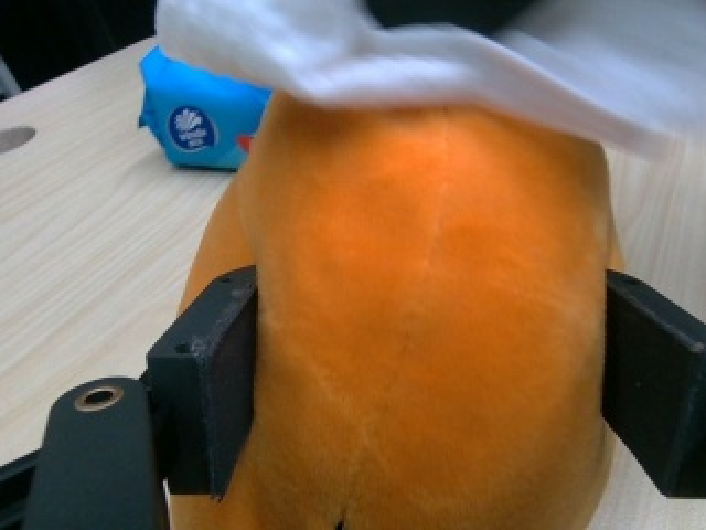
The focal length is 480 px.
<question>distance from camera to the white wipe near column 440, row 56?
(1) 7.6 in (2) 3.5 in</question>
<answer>(2)</answer>
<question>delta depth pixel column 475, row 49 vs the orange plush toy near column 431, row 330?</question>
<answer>0.9 in</answer>
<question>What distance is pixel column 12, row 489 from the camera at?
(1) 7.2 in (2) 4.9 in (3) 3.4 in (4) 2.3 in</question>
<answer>(4)</answer>
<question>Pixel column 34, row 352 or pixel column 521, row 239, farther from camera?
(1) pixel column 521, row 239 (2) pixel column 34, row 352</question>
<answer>(2)</answer>
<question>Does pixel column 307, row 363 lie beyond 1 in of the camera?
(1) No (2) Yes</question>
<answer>(2)</answer>
